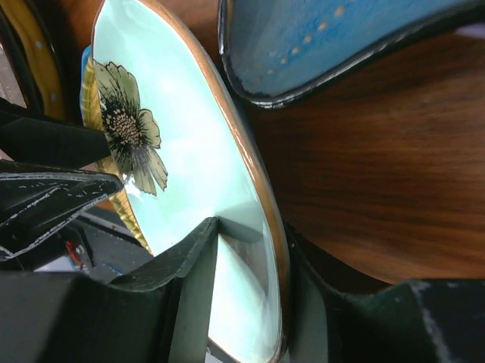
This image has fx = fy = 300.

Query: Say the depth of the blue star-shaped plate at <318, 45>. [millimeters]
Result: ~83 millimeters
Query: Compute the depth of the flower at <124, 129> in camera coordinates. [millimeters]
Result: ~210 millimeters
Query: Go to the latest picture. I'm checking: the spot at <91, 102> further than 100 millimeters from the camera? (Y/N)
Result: Y
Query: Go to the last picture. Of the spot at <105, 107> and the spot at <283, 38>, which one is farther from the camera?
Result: the spot at <105, 107>
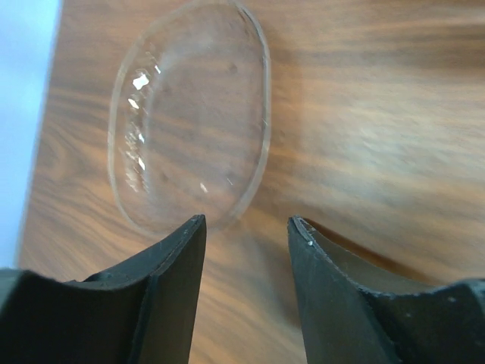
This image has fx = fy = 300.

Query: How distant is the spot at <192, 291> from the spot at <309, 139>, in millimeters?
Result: ~90 millimeters
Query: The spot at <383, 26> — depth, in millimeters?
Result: ~131 millimeters
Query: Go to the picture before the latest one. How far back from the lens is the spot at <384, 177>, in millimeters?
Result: ~143 millimeters
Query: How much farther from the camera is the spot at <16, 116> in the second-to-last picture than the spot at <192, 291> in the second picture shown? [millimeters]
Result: 89 millimeters
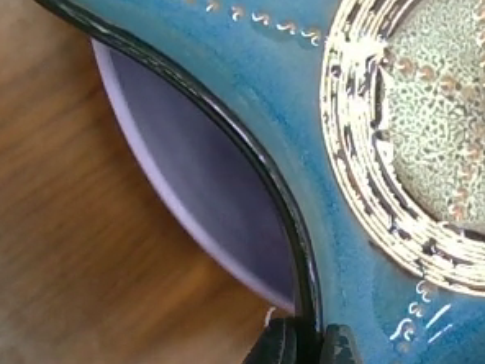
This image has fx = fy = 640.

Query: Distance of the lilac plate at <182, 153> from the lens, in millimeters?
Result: ~166 millimeters
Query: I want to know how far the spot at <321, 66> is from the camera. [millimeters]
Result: ~163 millimeters
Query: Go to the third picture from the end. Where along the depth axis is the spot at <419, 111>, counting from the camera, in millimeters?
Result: ~123 millimeters
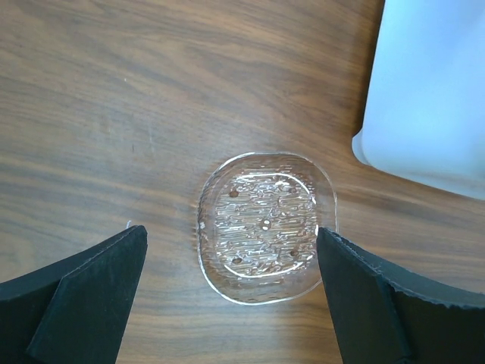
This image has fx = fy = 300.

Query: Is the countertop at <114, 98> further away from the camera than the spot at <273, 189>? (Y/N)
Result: N
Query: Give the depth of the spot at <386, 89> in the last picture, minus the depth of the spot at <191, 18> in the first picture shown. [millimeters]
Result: 97 millimeters
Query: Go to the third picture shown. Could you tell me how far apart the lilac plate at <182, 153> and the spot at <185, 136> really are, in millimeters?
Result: ~4 millimeters
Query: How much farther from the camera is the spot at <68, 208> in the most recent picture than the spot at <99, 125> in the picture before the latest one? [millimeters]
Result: 66 millimeters
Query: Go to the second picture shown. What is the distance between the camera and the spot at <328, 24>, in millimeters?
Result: ~147 millimeters
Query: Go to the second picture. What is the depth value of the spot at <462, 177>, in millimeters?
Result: ~111 millimeters
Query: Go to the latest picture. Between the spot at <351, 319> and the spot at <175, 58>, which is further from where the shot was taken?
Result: the spot at <175, 58>
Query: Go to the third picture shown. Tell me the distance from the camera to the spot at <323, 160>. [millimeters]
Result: ~160 millimeters
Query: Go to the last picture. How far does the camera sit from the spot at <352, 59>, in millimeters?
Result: ~325 millimeters
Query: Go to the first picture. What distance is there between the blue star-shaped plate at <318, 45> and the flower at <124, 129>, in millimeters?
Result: ~166 millimeters
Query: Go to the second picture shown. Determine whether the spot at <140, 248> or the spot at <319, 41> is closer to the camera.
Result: the spot at <319, 41>
